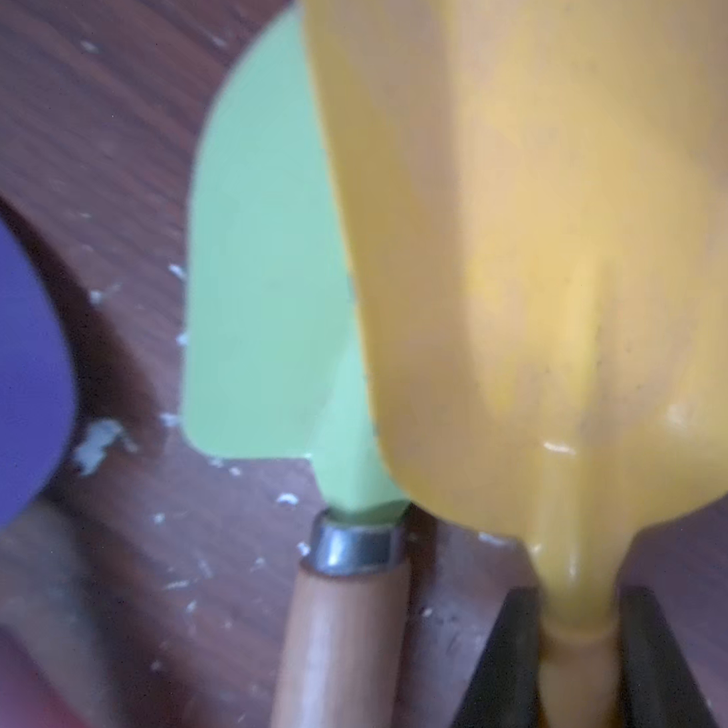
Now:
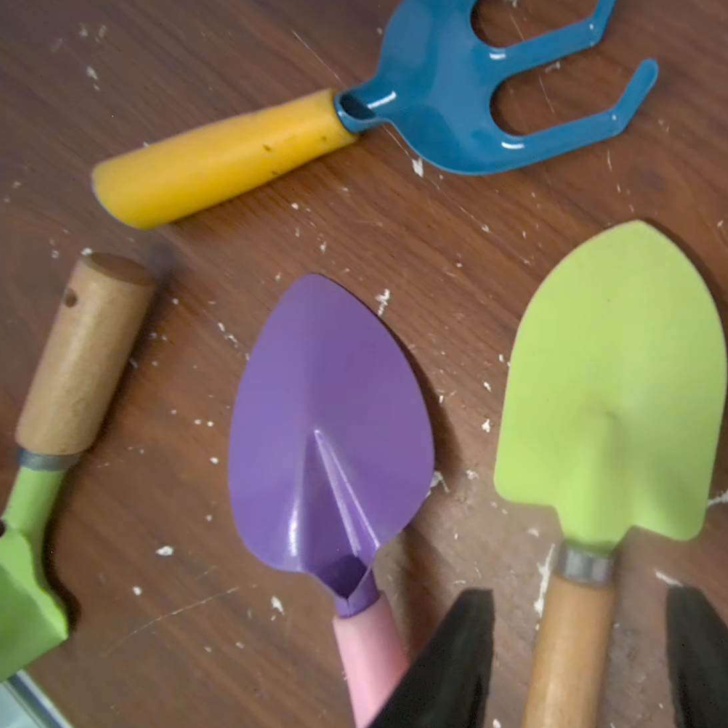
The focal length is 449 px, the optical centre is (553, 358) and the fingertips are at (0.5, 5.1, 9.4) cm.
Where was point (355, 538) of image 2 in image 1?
out of view
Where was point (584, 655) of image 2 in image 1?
[349, 688]
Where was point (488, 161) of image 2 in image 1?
out of view
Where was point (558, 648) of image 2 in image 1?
[307, 684]
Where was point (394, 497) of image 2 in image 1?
out of view
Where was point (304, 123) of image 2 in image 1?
out of view
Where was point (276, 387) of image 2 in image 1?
out of view
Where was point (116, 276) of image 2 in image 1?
out of view
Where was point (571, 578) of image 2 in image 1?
[327, 569]
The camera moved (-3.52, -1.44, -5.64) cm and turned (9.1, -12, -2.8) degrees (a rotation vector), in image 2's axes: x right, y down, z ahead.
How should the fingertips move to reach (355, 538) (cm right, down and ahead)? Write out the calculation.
Same point in image 1: out of view, so can't triangulate
Depth ~ 16.1 cm
Right of the camera ~ -7.2 cm
Down from the camera ~ 6.0 cm
From the fingertips = (right, down, depth) - fingertips = (-7.2, 6.0, 16.1) - (0.5, 5.1, 9.4) = (-7.7, 0.9, 6.7) cm
Between the fingers? no
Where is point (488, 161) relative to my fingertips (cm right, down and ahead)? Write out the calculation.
Same point in image 1: out of view, so can't triangulate
Depth ~ 16.9 cm
Right of the camera ~ -2.5 cm
Down from the camera ~ -7.0 cm
From the fingertips = (right, down, depth) - fingertips = (-2.5, -7.0, 16.9) - (0.5, 5.1, 9.4) = (-3.0, -12.1, 7.5) cm
Between the fingers? no
